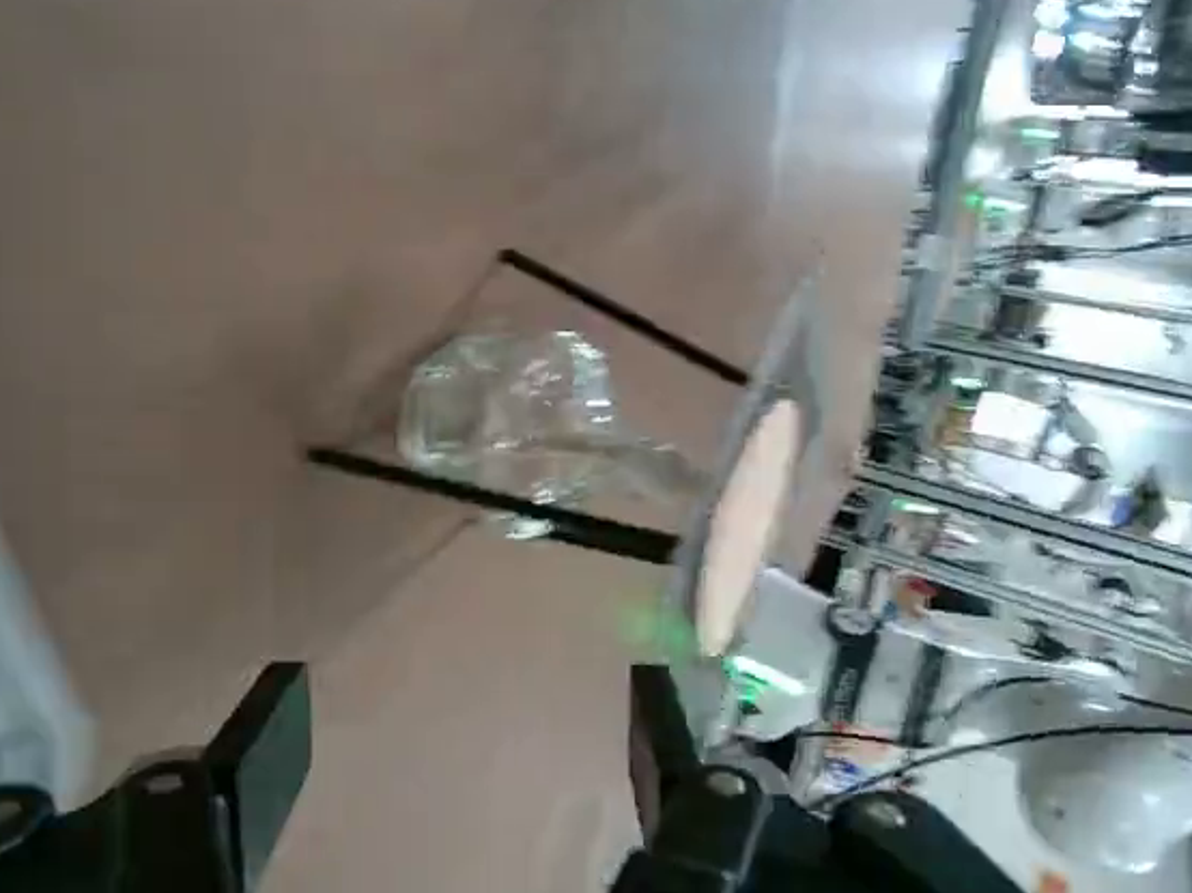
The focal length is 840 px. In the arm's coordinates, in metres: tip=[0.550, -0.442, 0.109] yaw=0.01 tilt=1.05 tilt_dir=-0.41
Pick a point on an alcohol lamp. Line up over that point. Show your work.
Alcohol lamp: at (508, 416)
Spot straight below the gripper: (114, 518)
Offset right in the image: about 0.126 m
Offset up in the image: about -0.016 m (as if seen from straight overhead; perspective puts the point's pixel above the landing spot)
Image right, in the arm's axes = (cos(yaw), sin(yaw)) = (cos(0.01), sin(0.01)) = (1.000, 0.010)
Image up, in the arm's axes = (-sin(yaw), cos(yaw)) = (-0.010, 1.000)
Move = offset right * image right + offset up * image up = 0.126 * (1.000, 0.010) + (-0.016) * (-0.010, 1.000) = (0.126, -0.015) m
New position = tip + move = (0.550, -0.442) + (0.126, -0.015) = (0.676, -0.457) m
Distance to move = sqrt(0.126^2 + (-0.015)^2) = 0.127 m
Lined up before the move (within 0.02 m)? 0.127 >= 0.02, so no
